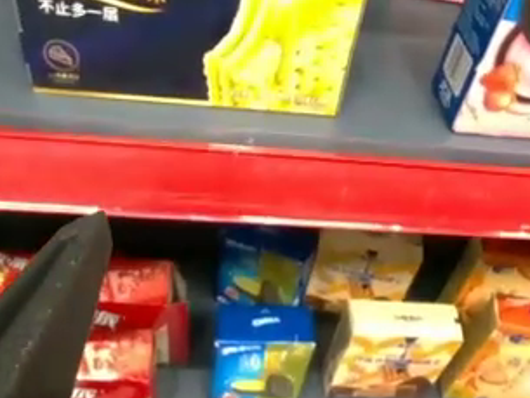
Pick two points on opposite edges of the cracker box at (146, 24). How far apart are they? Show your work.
Physical size ≈ 14.5 cm
Edge pixels: (21, 24), (358, 24)
Size in the image = 358 - 21 = 337 px
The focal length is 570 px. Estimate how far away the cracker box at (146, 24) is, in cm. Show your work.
Depth = focal length * physical size / size in the image = 570 * 14.5 / 337 = 24.5 cm
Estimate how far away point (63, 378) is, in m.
0.10
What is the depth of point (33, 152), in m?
0.25
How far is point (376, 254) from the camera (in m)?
0.61
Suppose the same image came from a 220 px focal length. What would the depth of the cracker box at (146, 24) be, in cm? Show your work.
Depth = focal length * physical size / size in the image = 220 * 14.5 / 337 = 9.5 cm
